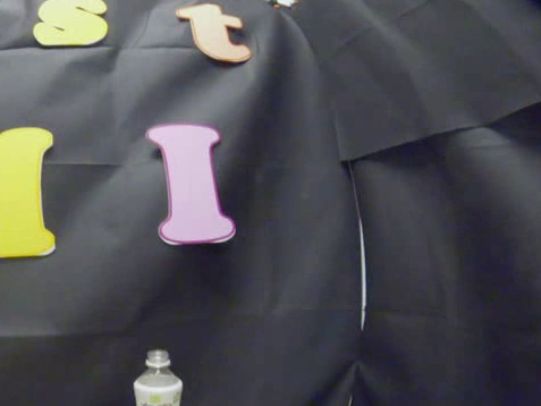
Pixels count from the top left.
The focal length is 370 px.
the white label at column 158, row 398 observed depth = 34.2 cm
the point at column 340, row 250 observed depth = 90.2 cm
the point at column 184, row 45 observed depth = 90.9 cm
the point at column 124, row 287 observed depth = 63.1 cm
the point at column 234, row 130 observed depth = 85.2 cm
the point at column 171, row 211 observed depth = 72.1 cm
